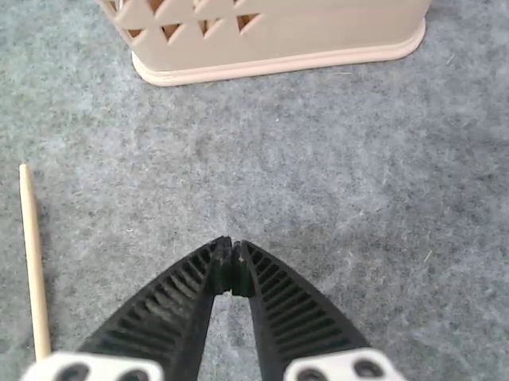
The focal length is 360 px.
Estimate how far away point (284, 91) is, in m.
0.177
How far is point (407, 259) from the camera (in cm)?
15.0
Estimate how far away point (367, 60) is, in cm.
17.5
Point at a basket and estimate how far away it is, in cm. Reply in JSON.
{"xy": [270, 59], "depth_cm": 17.5}
